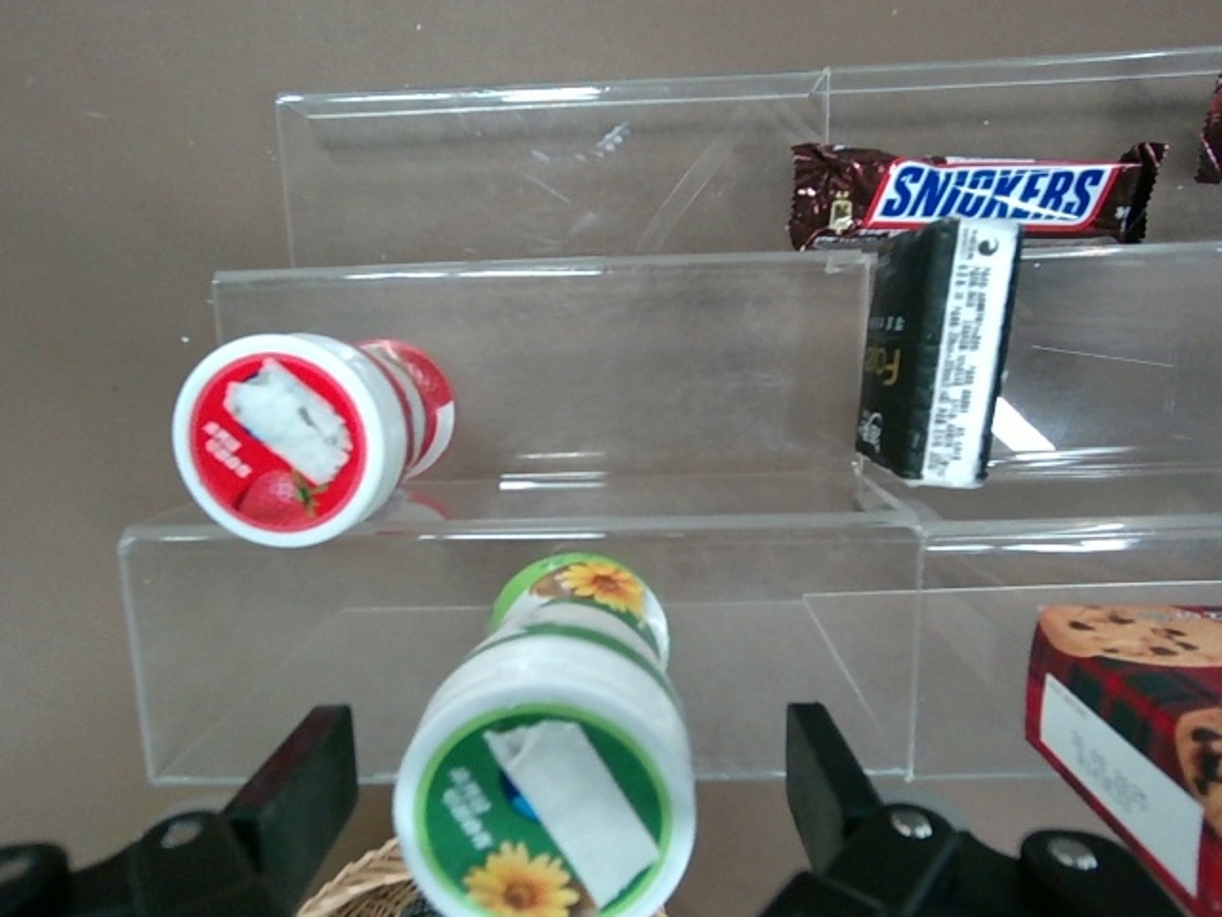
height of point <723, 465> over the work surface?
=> roughly 8.0 centimetres
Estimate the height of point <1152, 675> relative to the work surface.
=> roughly 19.0 centimetres
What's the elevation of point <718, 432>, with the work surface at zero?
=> roughly 8.1 centimetres
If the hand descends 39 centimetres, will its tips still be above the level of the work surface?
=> no
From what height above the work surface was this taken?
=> roughly 35.0 centimetres
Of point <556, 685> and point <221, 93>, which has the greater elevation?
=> point <556, 685>
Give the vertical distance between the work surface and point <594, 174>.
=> roughly 0.0 centimetres
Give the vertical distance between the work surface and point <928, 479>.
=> roughly 13.8 centimetres
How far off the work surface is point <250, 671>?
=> roughly 14.6 centimetres
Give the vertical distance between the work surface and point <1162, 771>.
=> roughly 20.7 centimetres
